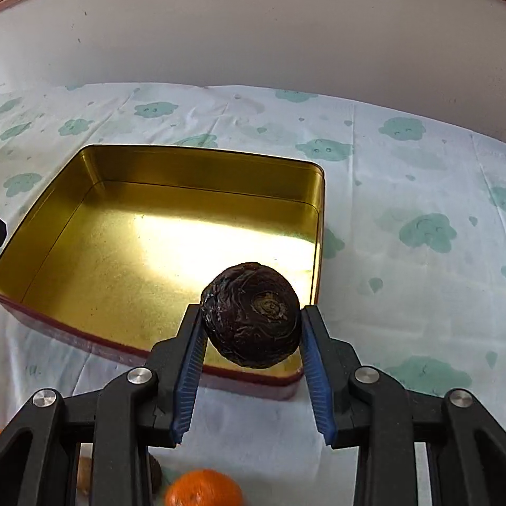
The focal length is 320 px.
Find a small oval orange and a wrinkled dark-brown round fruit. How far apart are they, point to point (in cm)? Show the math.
Small oval orange: pixel (205, 500), depth ≈ 12.0 cm
Wrinkled dark-brown round fruit: pixel (249, 305), depth ≈ 11.0 cm
Difference in the image plane ≈ 11.2 cm
Depth difference = 12.0 - 11.0 = 1.0 cm
Distance = sqrt(difference in the image plane^2 + depth difference^2) = sqrt(11.2^2 + 1.0^2) = 11.2 cm
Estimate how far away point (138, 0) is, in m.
0.49
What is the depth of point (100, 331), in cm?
21.7
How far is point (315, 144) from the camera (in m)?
0.36
